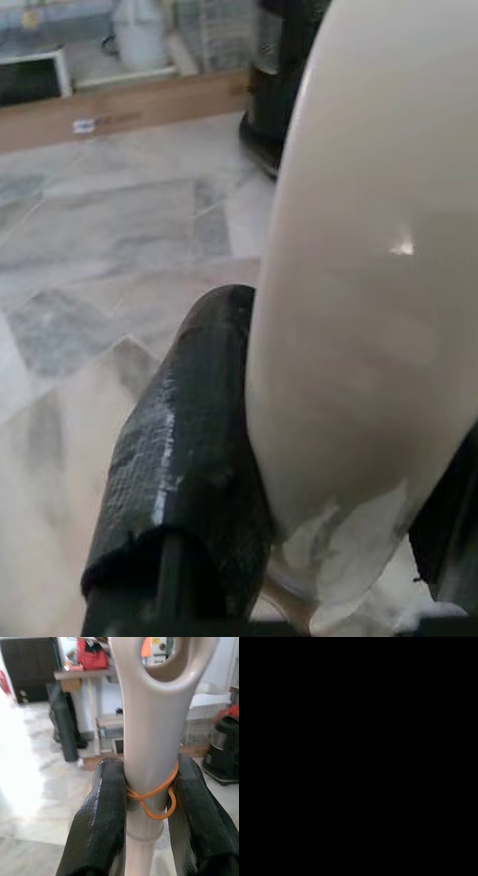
Q: Given the surface at [17, 861] and the cream broom handle at [151, 737], return the one closer to the camera.
A: the cream broom handle at [151, 737]
Q: When you look at this picture and think about how far things are from the camera, which would you say is nearer, the surface at [171, 751] or the surface at [132, 846]?
A: the surface at [171, 751]
Q: Between the surface at [162, 743] and the cream broom handle at [151, 737], how far is it? No need to be exact.
A: about 4 mm
Q: Is the surface at [49, 832] or is the surface at [158, 749] the farther one from the camera?
A: the surface at [49, 832]
Q: Find the distance between the surface at [125, 774] and the camera. No need to be exact.
A: about 79 mm
Q: Range to the surface at [162, 743]? No need to be exact.
A: about 66 mm
Q: how far the surface at [49, 832] from the surface at [125, 774]
No need to be exact.
A: about 1124 mm
